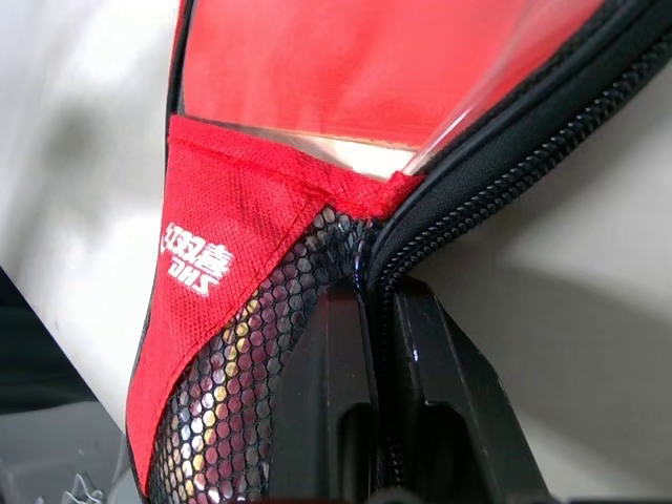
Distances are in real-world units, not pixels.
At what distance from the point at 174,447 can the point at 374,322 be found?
0.201ft

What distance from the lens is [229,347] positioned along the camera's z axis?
0.327 feet

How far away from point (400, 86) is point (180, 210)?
71mm

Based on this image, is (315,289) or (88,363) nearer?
(315,289)

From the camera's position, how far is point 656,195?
7.9 centimetres

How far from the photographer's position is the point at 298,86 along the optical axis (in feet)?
0.40

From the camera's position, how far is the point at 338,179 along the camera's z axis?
0.311ft

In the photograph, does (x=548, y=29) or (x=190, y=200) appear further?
(x=190, y=200)

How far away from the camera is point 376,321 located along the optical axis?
0.08 metres

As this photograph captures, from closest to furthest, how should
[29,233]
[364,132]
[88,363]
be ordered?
[364,132] → [88,363] → [29,233]

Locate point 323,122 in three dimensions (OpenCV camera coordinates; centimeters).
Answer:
(-0.2, -3.7, 11.9)

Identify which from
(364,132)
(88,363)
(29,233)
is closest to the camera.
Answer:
(364,132)

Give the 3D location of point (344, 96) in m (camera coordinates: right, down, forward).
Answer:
(0.004, -0.043, 0.114)

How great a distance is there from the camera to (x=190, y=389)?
103 millimetres

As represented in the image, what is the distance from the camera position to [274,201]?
10.3 centimetres

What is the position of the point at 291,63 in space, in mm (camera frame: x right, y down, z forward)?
(-12, -56, 123)

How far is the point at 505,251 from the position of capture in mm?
93

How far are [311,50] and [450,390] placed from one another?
0.324 ft

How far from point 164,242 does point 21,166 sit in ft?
0.85

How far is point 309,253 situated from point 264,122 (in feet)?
0.19

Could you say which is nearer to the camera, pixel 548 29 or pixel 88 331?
pixel 548 29

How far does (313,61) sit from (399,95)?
3.3cm

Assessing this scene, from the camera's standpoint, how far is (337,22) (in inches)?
4.41
